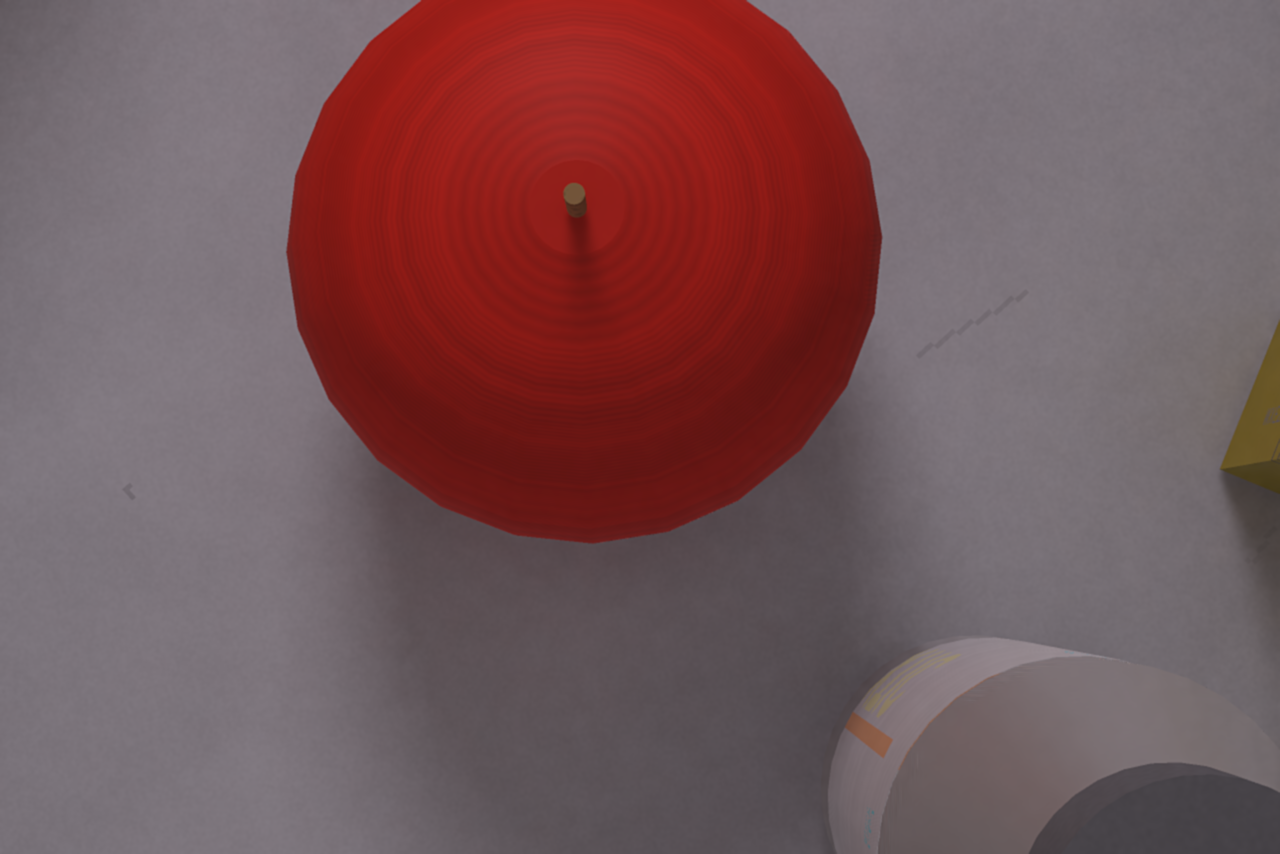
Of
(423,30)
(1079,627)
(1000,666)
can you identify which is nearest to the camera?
(1000,666)

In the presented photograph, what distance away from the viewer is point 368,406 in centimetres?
29.8

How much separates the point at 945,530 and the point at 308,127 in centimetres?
11.5

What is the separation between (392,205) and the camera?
0.936 ft

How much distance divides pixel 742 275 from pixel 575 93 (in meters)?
0.030

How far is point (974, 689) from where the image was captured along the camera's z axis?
26.2cm

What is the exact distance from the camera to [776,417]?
29.6 centimetres

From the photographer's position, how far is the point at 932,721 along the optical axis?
0.263 m

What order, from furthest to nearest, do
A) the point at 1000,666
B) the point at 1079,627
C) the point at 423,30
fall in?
the point at 1079,627 → the point at 423,30 → the point at 1000,666

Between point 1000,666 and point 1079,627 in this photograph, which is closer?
point 1000,666

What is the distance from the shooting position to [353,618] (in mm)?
351

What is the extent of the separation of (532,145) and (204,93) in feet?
0.307

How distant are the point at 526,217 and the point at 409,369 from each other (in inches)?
0.98

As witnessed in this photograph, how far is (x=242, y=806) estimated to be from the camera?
349 mm

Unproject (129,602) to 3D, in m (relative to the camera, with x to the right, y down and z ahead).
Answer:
(-0.077, 0.027, 0.351)

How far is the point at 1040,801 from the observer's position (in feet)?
0.741

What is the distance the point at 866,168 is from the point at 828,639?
0.079 m

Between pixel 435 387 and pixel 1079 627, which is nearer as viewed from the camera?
pixel 435 387

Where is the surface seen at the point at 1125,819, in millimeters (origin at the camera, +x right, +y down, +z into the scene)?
(43, 35, 204)

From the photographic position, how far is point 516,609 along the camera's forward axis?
35.1 centimetres

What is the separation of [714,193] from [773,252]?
1.1 centimetres

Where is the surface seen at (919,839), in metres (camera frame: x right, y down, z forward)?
(0.029, 0.043, 0.243)
